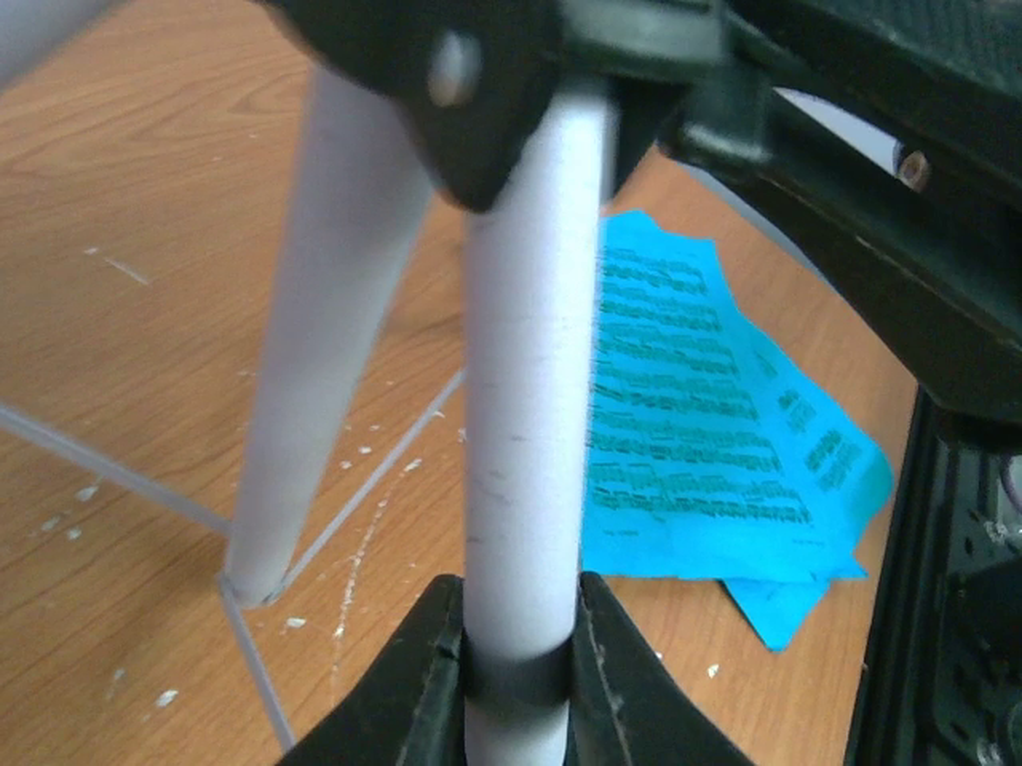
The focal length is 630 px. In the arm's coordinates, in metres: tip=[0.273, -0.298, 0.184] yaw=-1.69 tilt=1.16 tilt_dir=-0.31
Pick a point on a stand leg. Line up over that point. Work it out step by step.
Stand leg: at (530, 259)
Spot straight below the gripper: (514, 613)
Gap right in the image ≈ -0.022 m, after correcting for the viewing angle (in raw pixels, the point is right of the landing spot)
Gap up in the image ≈ 0.014 m
Image right, in the arm's axes = (cos(yaw), sin(yaw)) = (cos(-1.69), sin(-1.69)) = (-0.119, -0.993)
Image up, in the arm's axes = (-sin(yaw), cos(yaw)) = (0.993, -0.119)
Move = gap right × image right + gap up × image up = -0.022 × (-0.119, -0.993) + 0.014 × (0.993, -0.119) = (0.017, 0.020) m
Target = tip + move = (0.273, -0.298) + (0.017, 0.020) = (0.290, -0.278) m
Distance to move = √(0.017² + 0.020²) = 0.026 m
Already lined up (within 0.02 m)? 0.026 ≥ 0.02, so no
